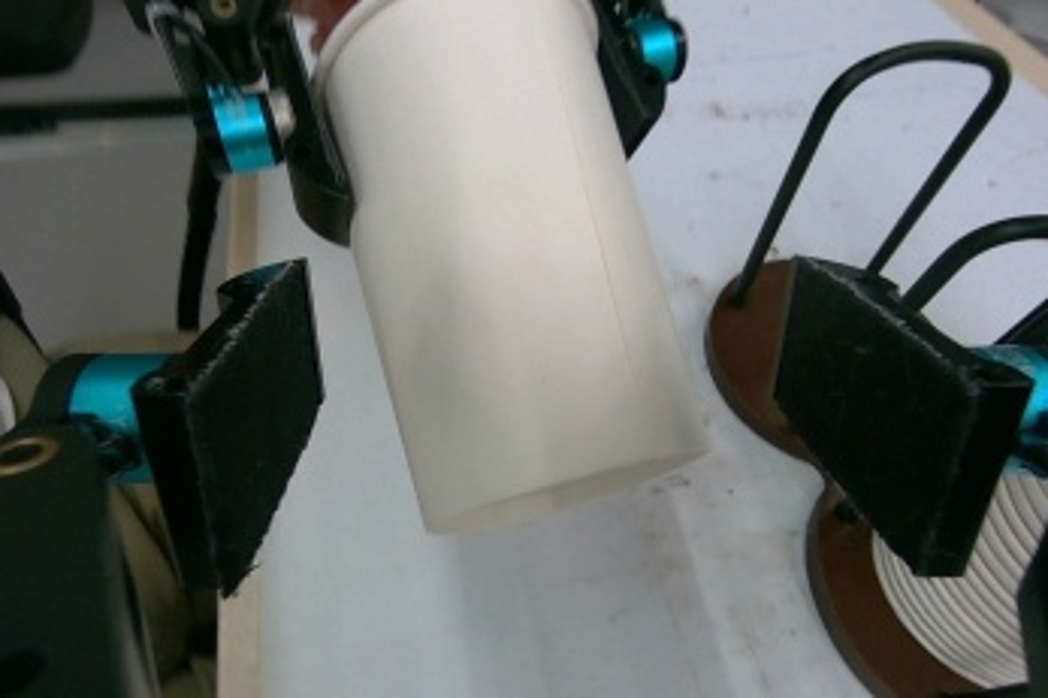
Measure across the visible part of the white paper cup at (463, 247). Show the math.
Physical size ≈ 5.2 cm
Endpoints: (362, 274), (636, 201)
Apparent size = sqrt((636 - 362)^2 + (274 - 201)^2) = 284 px
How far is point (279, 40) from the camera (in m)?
0.128
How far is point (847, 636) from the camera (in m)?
0.218
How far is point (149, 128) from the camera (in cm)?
133.2
